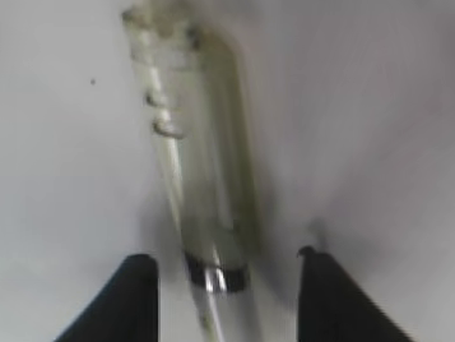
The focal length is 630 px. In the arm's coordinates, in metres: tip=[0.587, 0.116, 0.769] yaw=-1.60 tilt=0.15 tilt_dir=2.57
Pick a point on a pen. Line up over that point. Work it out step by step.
Pen: at (205, 169)
Spot straight below the gripper: (229, 300)
Gap right in the image ≈ -0.005 m
Gap up in the image ≈ 0.031 m
Image right, in the arm's axes = (cos(yaw), sin(yaw)) = (cos(-1.60), sin(-1.60)) = (-0.029, -1.000)
Image up, in the arm's axes = (-sin(yaw), cos(yaw)) = (1.000, -0.029)
Move = gap right × image right + gap up × image up = -0.005 × (-0.029, -1.000) + 0.031 × (1.000, -0.029) = (0.031, 0.004) m
Goal = tip + move = (0.587, 0.116) + (0.031, 0.004) = (0.618, 0.120) m
Length of the move = √(0.031² + 0.004²) = 0.031 m
Lined up already (within 0.02 m)? 0.031 ≥ 0.02, so no
